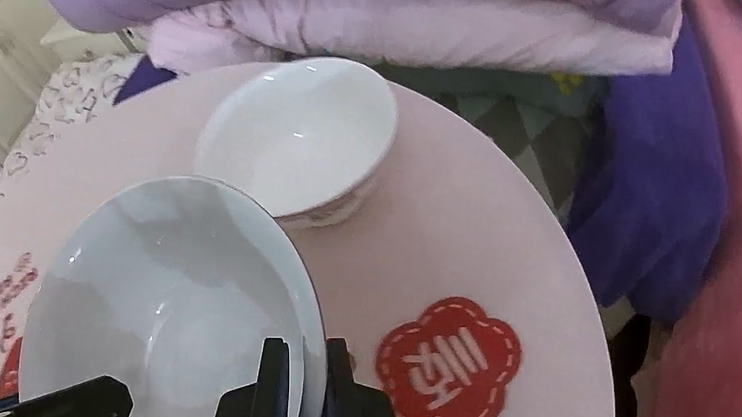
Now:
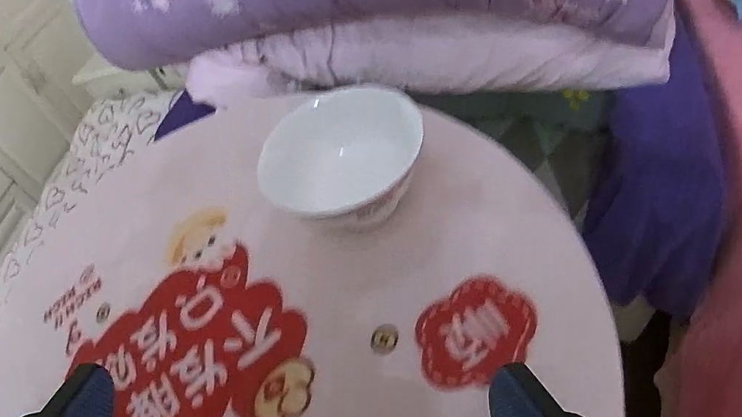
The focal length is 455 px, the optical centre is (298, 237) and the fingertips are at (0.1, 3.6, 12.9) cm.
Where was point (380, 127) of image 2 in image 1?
[348, 106]
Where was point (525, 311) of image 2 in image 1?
[506, 345]
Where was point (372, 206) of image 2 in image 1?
[333, 204]
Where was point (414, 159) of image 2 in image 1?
[386, 148]
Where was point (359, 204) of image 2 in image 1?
[318, 203]
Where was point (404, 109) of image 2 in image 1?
[376, 86]
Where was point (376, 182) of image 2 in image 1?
[341, 175]
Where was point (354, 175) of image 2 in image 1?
[316, 161]
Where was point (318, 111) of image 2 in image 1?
[278, 83]
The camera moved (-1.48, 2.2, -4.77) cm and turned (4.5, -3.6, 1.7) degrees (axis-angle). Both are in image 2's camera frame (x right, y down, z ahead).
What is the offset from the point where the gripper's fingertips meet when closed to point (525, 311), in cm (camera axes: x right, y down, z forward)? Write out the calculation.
Match in image 1: (506, 345)
Lens distortion: large, but it has little effect on this depth
With the camera's turn undone = (506, 345) rotated by (-4.5, 3.6, -1.7) degrees = (551, 381)
Disparity in y = 381 - 311 = 70 px
Pixels from centre = 381 - 237 = 144 px
Depth = (focal length * move down - pixels from centre * move ahead) / disparity = (455 * 2.2 - 144 * (-4.77)) / 70 = (1001 - (-686.88)) / 70 = 1687.88 / 70 = 24.1 cm
Right of the camera ~ 13.3 cm
Down from the camera ~ 4.4 cm
From the fingertips = (right, down, depth) - fingertips = (13.3, 4.4, 24.1) - (0.1, 3.6, 12.9) = (13.2, 0.8, 11.2) cm
Between the fingers? no
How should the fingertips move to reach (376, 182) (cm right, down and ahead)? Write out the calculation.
Match in image 1: (341, 175)
Lens distortion: small
With the camera's turn undone = (341, 175) rotated by (-4.5, 3.6, -1.7) degrees = (368, 209)
Disparity in y = 209 - 182 = 27 px
Pixels from centre = 209 - 237 = -28 px
Depth = (focal length * move down - pixels from centre * move ahead) / disparity = (455 * 2.2 - (-28) * (-4.77)) / 27 = (1001 - 133.56) / 27 = 867.44 / 27 = 32.1 cm
Right of the camera = (x - centre x) * depth / focal length = (376 - 298) * 32.1 / 455 = 5.5 cm
Down from the camera = (y - centre y) * depth / focal length = (182 - 237) * 32.1 / 455 = -3.9 cm
From the fingertips = (right, down, depth) - fingertips = (5.5, -3.9, 32.1) - (0.1, 3.6, 12.9) = (5.4, -7.5, 19.2) cm
Between the fingers? no
